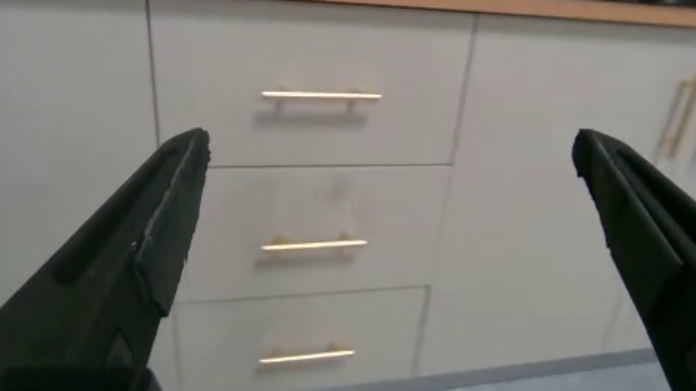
(1) Longest visible extent of the drawer at pixel [240, 48]?
1. 398 millimetres
2. 93 millimetres
3. 822 millimetres
4. 192 millimetres
Solution: 1.
(2) How wide should I open the fingers to get around the drawer at pixel [240, 48]?
1. 793 millimetres
2. 412 millimetres
3. 214 millimetres
Solution: 3.
(3) Depth estimate for the drawer at pixel [240, 48], please.
1. 584 millimetres
2. 1170 millimetres
3. 2342 millimetres
Solution: 1.
